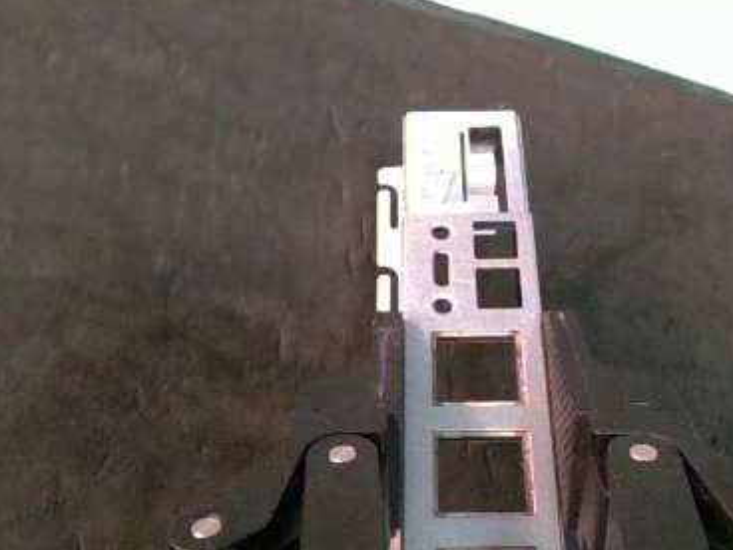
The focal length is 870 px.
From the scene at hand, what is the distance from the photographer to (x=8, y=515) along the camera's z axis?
15.5 centimetres

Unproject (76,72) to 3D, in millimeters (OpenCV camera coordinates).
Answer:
(-65, -45, 203)

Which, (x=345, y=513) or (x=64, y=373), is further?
(x=64, y=373)

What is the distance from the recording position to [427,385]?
0.16 meters

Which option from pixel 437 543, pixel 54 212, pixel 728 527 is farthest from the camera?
pixel 54 212

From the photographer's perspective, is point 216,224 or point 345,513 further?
point 216,224

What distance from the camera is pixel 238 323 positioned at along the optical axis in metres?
0.19

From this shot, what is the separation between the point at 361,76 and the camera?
0.775 ft

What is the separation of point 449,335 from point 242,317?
0.05 meters

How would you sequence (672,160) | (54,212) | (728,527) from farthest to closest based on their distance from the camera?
1. (672,160)
2. (54,212)
3. (728,527)

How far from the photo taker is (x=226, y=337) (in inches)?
7.36

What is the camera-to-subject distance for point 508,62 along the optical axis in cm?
26.2

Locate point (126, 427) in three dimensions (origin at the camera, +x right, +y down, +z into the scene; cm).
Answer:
(-4.6, 3.0, 17.0)

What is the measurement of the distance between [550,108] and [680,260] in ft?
0.20

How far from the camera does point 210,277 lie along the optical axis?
0.19 meters

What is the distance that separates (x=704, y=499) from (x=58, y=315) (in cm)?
12.6

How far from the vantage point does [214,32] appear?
0.22 metres

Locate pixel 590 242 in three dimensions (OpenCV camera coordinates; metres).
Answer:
(0.064, -0.009, 0.243)

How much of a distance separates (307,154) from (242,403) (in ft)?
0.22

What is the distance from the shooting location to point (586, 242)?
0.797 ft

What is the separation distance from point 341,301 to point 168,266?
0.130ft

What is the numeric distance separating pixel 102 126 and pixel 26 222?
3.0cm

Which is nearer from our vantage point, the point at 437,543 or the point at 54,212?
the point at 437,543
